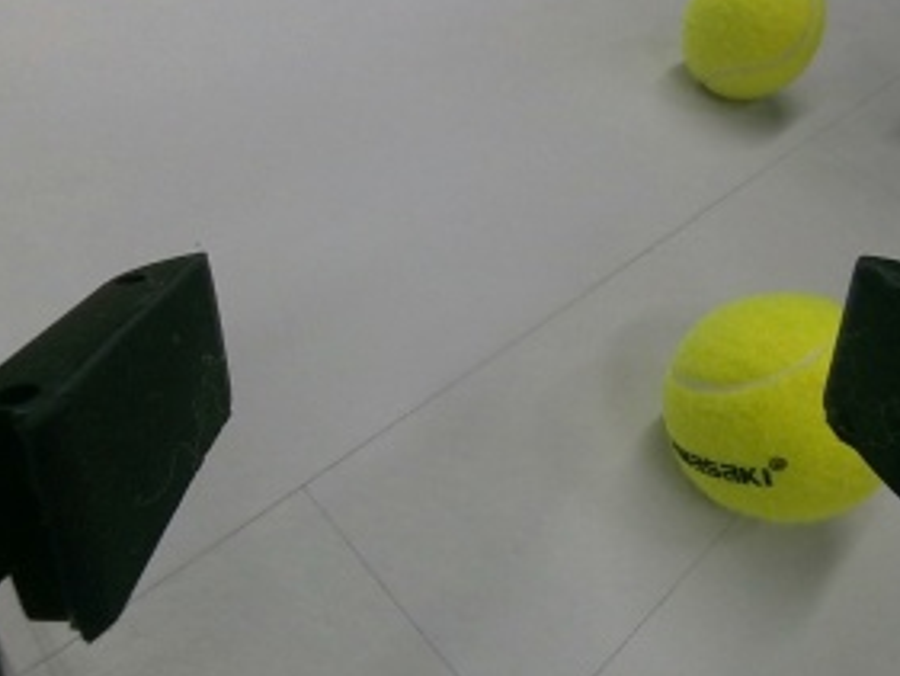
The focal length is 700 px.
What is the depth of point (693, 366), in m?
0.195
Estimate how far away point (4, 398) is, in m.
0.064
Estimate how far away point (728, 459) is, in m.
0.186
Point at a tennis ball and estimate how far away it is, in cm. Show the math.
Location: (760, 453)
Endpoints: (738, 303), (787, 521)
Span in pixels = √((787 - 738)² + (521 - 303)²) = 223 px
Real span ≈ 6.1 cm
Depth = focal length × real span / span in pixels = 700 × 6.1 / 223 = 19.1 cm
